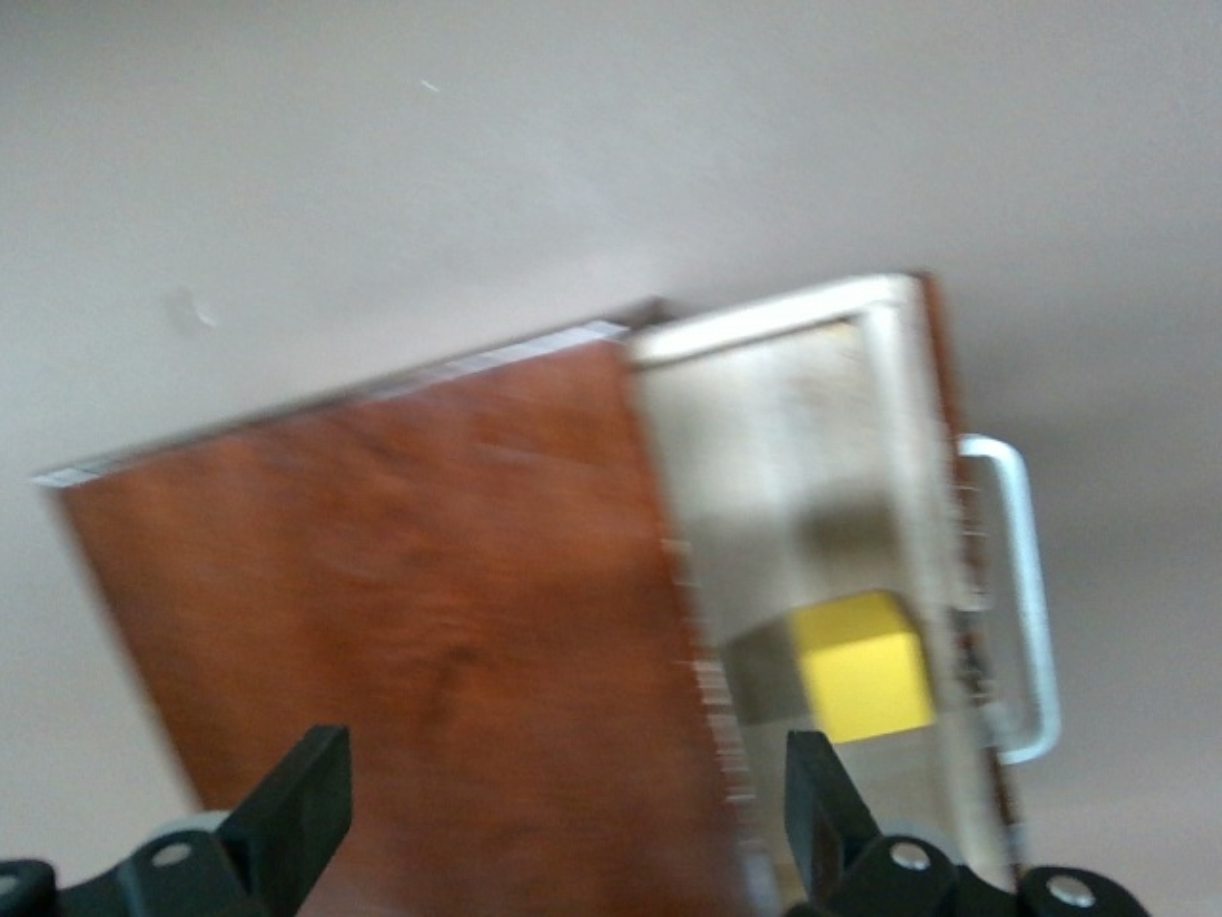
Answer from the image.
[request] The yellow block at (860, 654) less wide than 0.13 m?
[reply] yes
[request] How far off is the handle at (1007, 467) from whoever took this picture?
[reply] 0.341 m
